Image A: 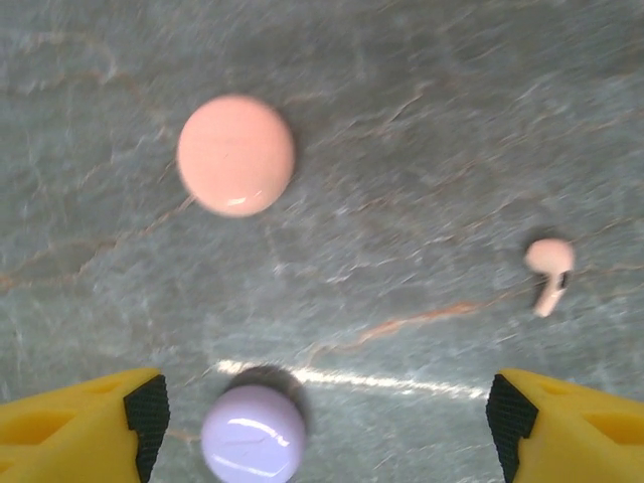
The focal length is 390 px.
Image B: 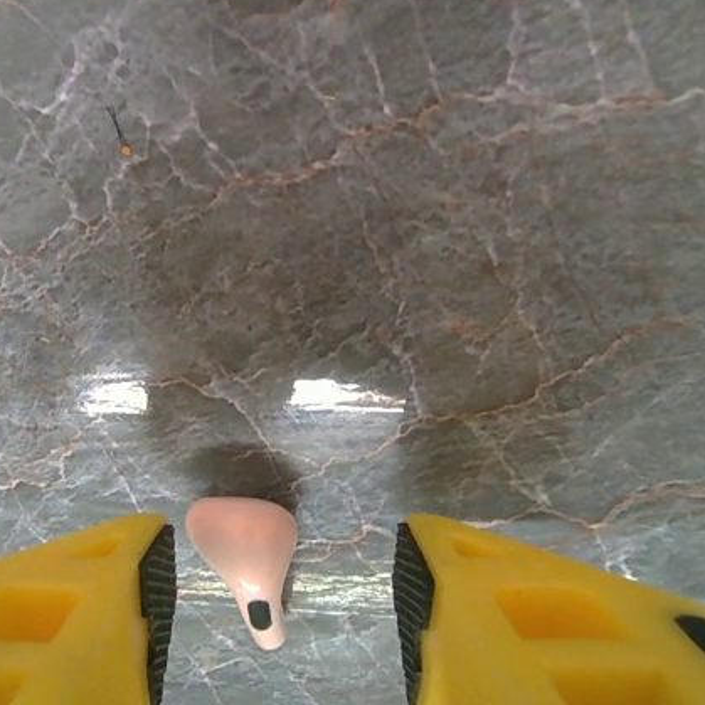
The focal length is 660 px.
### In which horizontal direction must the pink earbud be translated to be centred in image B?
Right

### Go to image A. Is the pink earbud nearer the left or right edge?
Right

